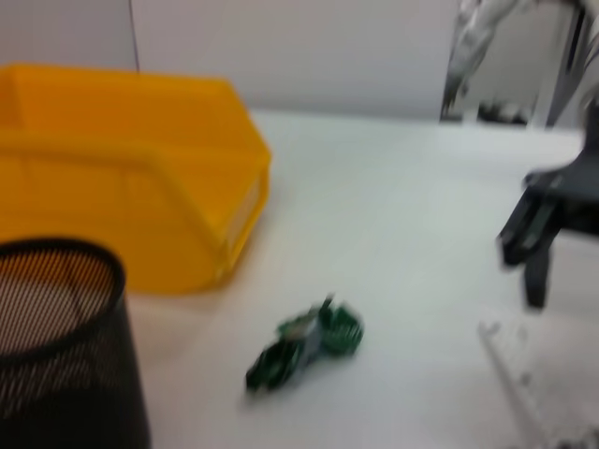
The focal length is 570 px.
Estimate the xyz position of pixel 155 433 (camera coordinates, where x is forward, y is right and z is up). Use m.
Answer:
(0.293, -0.070, -0.106)

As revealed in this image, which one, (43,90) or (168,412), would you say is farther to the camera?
(43,90)

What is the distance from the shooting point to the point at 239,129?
1.458 feet

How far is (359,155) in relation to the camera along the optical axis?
1.992 ft

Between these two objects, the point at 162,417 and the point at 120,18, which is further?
the point at 120,18

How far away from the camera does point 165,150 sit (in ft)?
1.52

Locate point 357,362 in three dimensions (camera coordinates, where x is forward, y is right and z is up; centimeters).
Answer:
(33.9, 3.8, -8.0)

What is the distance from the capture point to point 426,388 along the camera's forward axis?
32.1 cm

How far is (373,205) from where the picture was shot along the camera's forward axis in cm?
51.1

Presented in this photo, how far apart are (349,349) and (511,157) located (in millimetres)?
364

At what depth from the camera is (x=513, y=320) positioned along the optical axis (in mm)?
373

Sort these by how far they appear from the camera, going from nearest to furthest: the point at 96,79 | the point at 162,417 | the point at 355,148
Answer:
the point at 162,417 < the point at 96,79 < the point at 355,148

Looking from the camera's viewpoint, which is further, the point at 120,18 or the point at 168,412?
the point at 120,18

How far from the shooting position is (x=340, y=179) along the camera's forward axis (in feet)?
1.83

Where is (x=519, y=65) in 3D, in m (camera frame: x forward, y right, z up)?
(2.154, 0.847, 0.607)

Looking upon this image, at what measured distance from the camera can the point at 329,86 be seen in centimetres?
72.9

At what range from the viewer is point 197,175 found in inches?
18.25

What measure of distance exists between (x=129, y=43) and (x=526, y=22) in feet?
5.82

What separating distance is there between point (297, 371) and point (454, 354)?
0.320ft

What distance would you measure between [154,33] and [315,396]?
558mm

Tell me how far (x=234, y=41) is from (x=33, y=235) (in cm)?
42.2

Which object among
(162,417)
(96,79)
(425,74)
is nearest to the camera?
(162,417)

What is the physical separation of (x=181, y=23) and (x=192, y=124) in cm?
31.9
